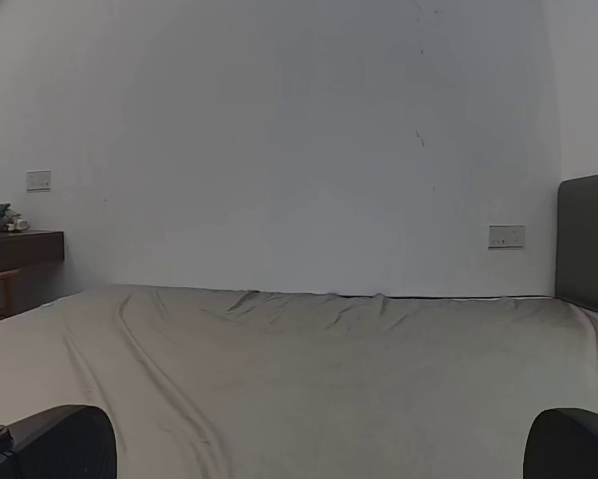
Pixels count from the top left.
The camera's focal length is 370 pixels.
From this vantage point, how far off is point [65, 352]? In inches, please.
The range from the camera to point [65, 352] is 29.1 inches.
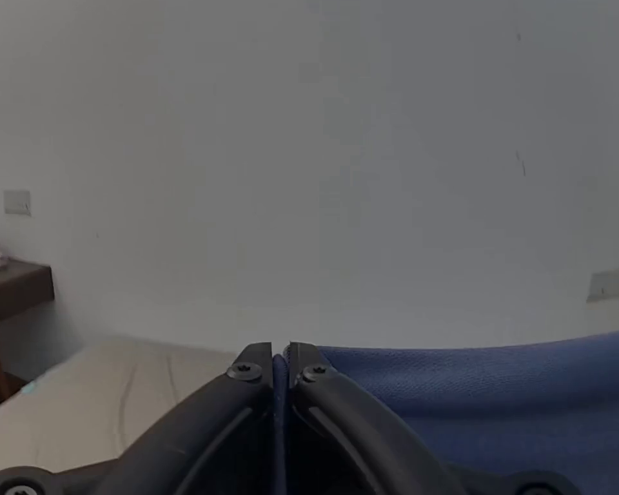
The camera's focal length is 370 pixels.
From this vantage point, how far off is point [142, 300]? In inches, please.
The range from the camera to point [142, 300] is 46.0 inches.
